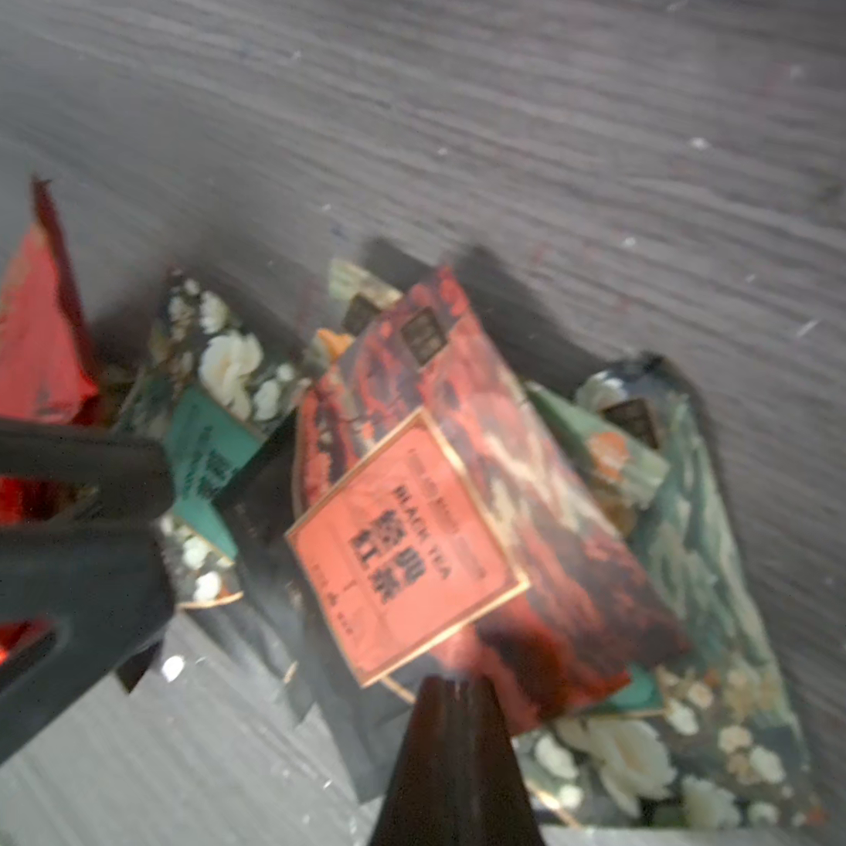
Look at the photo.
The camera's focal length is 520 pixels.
The up/down move of the end effector in its own frame that lines it up with the orange label at (418,547) is two centimetres up.
Lining my fingers up with the orange label at (418,547) takes a sideways move of one centimetre left.
